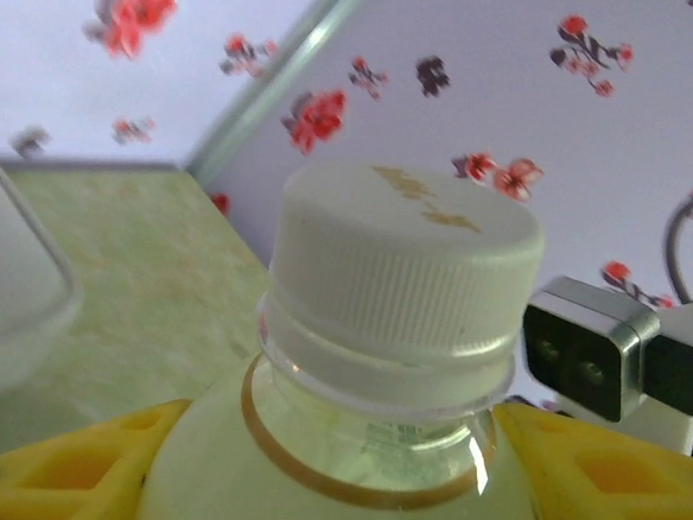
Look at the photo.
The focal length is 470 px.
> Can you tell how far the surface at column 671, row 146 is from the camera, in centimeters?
61.3 cm.
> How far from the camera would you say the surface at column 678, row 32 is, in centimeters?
59.2 cm.
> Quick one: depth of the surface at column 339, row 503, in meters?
0.063 m.
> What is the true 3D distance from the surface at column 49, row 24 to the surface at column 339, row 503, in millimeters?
526 mm.
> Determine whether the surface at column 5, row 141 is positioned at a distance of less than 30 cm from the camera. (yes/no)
No.
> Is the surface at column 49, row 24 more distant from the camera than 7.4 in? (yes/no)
Yes.
